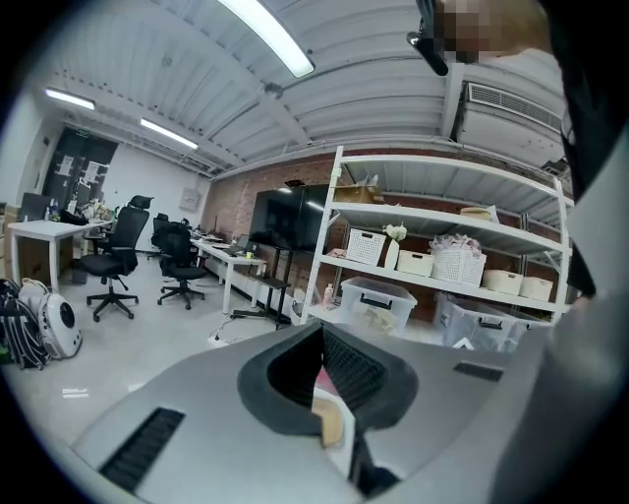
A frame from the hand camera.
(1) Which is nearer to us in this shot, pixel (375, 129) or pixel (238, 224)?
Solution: pixel (375, 129)
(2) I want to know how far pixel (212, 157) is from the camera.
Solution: 2.93 m
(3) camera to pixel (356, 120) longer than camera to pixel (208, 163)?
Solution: no
